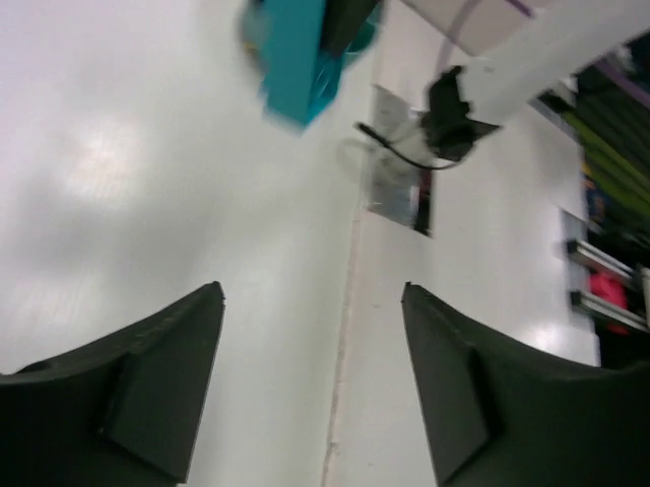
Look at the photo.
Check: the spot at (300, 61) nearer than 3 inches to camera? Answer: no
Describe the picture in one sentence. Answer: Two dark gripper fingers reach over a glossy white surface with a seam, with a blurry blue object at the top and a white arm-like part with a black cable on the right.
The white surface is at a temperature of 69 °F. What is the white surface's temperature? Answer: 69 °F
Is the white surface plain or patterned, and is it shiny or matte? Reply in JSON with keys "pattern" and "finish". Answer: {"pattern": "plain", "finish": "shiny"}
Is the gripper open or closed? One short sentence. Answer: The gripper is open.
